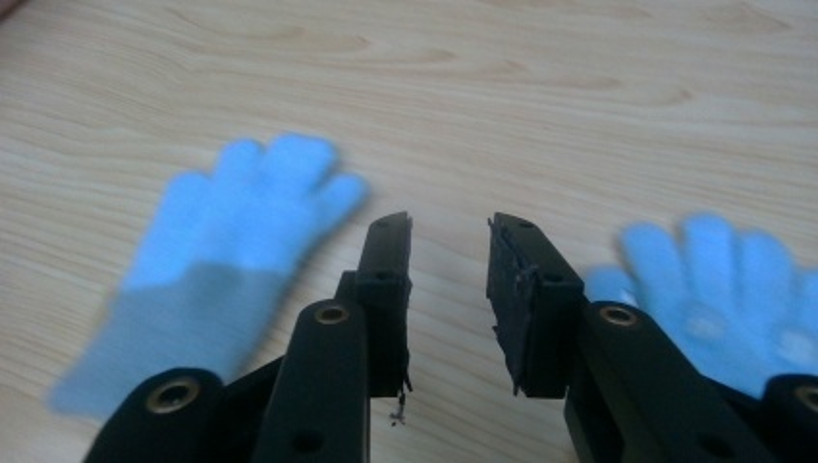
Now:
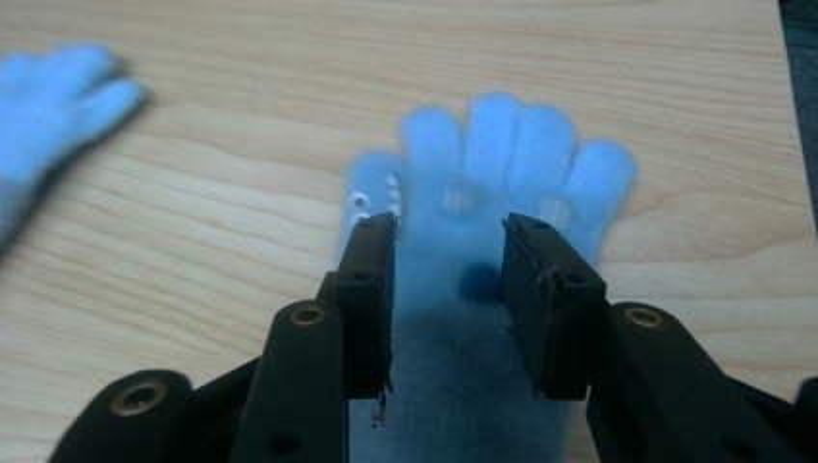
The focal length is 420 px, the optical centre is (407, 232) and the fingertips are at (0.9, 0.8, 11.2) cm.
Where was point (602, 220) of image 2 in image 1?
out of view
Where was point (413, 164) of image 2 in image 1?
[645, 284]
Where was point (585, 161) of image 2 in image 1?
[807, 289]
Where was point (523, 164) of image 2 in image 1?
[755, 294]
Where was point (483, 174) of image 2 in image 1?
[717, 299]
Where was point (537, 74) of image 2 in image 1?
[734, 193]
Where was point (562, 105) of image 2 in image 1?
[769, 228]
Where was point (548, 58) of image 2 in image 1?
[743, 177]
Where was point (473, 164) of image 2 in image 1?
[705, 289]
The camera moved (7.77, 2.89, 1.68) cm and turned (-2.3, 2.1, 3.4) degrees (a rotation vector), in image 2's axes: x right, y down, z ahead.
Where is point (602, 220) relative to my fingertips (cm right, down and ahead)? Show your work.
In image 1: out of view, so can't triangulate
Depth by eye ≈ 12.4 cm
Right of the camera = (x - centre x) * depth / focal length = (602 - 407) * 12.4 / 420 = 5.8 cm
Down from the camera = (y - centre y) * depth / focal length = (220 - 232) * 12.4 / 420 = -0.4 cm
From the fingertips = (right, down, depth) - fingertips = (5.8, -0.4, 12.4) - (0.9, 0.8, 11.2) = (4.9, -1.2, 1.2) cm
Between the fingers? maybe
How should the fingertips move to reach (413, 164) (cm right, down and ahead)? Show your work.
In image 1: (645, 284)
Lens distortion: small
Corrected for the turn = (645, 284) rotated by (2.3, -2.1, -3.4) degrees = (626, 253)
Shift in x = 626 - 413 = 213 px
Pixels from centre = 626 - 407 = 219 px
Depth = (focal length * move right - pixels from centre * move ahead) / shift = (420 * 7.77 - 219 * 1.68) / 213 = (3263.4 - 367.92) / 213 = 2895.48 / 213 = 13.6 cm
Right of the camera = (x - centre x) * depth / focal length = (413 - 407) * 13.6 / 420 = 0.2 cm
Down from the camera = (y - centre y) * depth / focal length = (164 - 232) * 13.6 / 420 = -2.2 cm
From the fingertips = (right, down, depth) - fingertips = (0.2, -2.2, 13.6) - (0.9, 0.8, 11.2) = (-0.7, -3.0, 2.4) cm
Between the fingers? no
